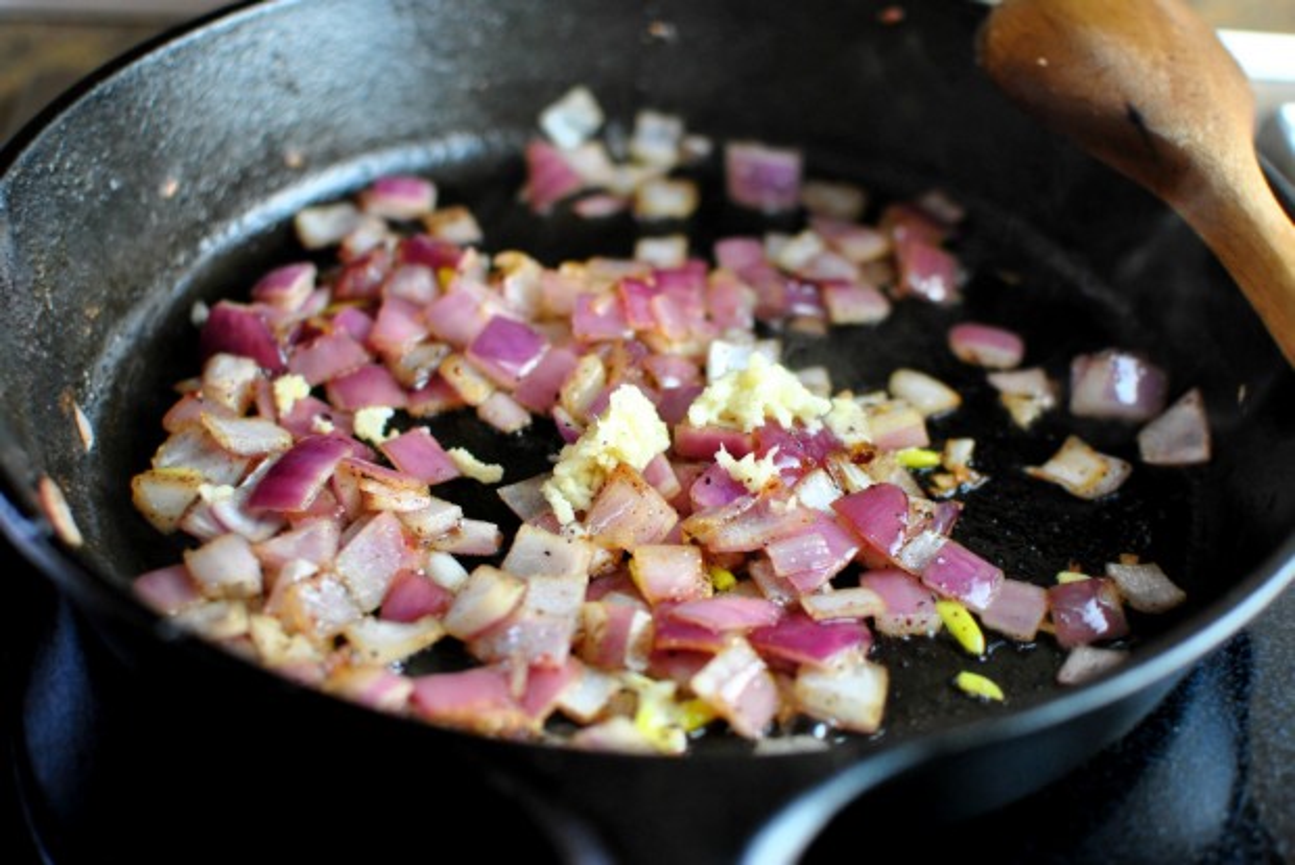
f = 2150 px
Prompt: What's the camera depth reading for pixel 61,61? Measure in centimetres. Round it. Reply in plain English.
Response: In camera coordinates, pixel 61,61 has a depth of 59 cm.

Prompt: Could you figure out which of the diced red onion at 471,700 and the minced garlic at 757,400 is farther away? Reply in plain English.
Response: Of the two, the diced red onion at 471,700 and the minced garlic at 757,400, the farther is the minced garlic.

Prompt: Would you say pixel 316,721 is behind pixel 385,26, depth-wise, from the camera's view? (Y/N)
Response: N

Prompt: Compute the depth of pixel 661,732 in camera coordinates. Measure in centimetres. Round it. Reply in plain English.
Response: From the look of it, pixel 661,732 is 39 cm from the camera.

